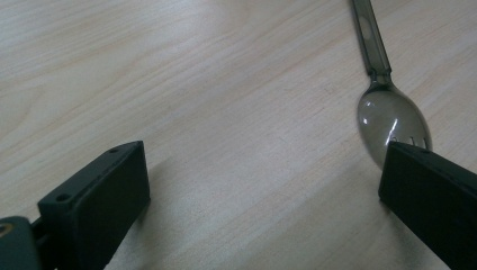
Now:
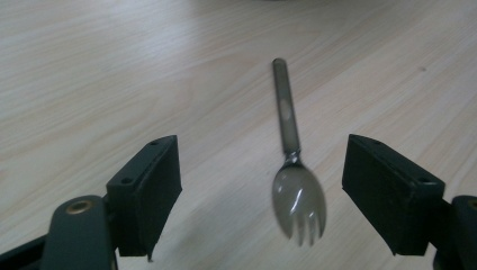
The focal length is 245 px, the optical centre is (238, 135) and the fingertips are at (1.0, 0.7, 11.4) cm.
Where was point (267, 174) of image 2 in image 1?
[349, 98]
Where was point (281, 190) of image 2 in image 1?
[367, 120]
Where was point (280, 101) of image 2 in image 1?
[359, 18]
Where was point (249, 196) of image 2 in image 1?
[326, 122]
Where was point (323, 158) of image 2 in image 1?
[419, 82]
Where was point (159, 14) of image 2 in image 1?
out of view
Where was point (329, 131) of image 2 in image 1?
[424, 52]
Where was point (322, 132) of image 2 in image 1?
[415, 53]
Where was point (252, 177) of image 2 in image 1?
[330, 100]
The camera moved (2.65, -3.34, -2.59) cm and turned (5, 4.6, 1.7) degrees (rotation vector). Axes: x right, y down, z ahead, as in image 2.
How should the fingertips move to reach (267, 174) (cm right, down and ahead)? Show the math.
Same point in image 1: (349, 98)
Lens distortion: small
Without the rotation = (349, 98) rotated by (-5, -4.6, -1.7) degrees = (324, 118)
Parallax in x = 324 - 267 = 57 px
Pixels from centre = 324 - 238 = 86 px
Depth = (focal length * move right - pixels from centre * move ahead) / parallax = (245 * 2.65 - 86 * (-2.59)) / 57 = (649.25 - (-222.74)) / 57 = 871.99 / 57 = 15.3 cm
Right of the camera = (x - centre x) * depth / focal length = (267 - 238) * 15.3 / 245 = 1.8 cm
Down from the camera = (y - centre y) * depth / focal length = (174 - 135) * 15.3 / 245 = 2.4 cm
From the fingertips = (right, down, depth) - fingertips = (1.8, 2.4, 15.3) - (1.0, 0.7, 11.4) = (0.8, 1.7, 3.9) cm
Between the fingers? no
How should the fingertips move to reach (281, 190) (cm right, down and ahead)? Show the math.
Same point in image 1: (367, 120)
Lens distortion: small
Without the rotation = (367, 120) rotated by (-5, -4.6, -1.7) degrees = (342, 138)
Parallax in x = 342 - 281 = 61 px
Pixels from centre = 342 - 238 = 104 px
Depth = (focal length * move right - pixels from centre * move ahead) / parallax = (245 * 2.65 - 104 * (-2.59)) / 61 = (649.25 - (-269.36)) / 61 = 918.61 / 61 = 15.1 cm
Right of the camera = (x - centre x) * depth / focal length = (281 - 238) * 15.1 / 245 = 2.7 cm
Down from the camera = (y - centre y) * depth / focal length = (190 - 135) * 15.1 / 245 = 3.4 cm
From the fingertips = (right, down, depth) - fingertips = (2.7, 3.4, 15.1) - (1.0, 0.7, 11.4) = (1.7, 2.7, 3.7) cm
Between the fingers? no
